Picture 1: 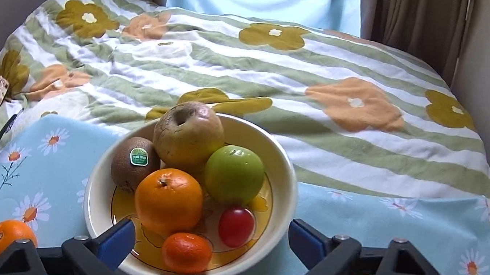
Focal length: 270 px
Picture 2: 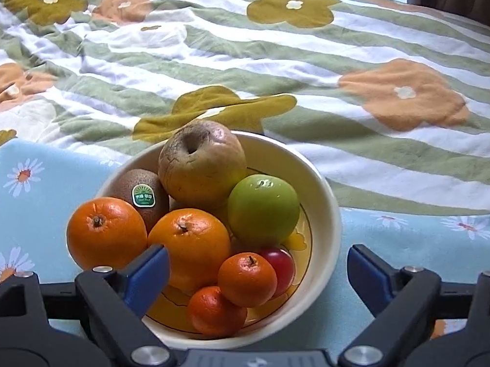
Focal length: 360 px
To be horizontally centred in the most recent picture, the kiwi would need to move right.
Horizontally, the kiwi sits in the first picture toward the left.
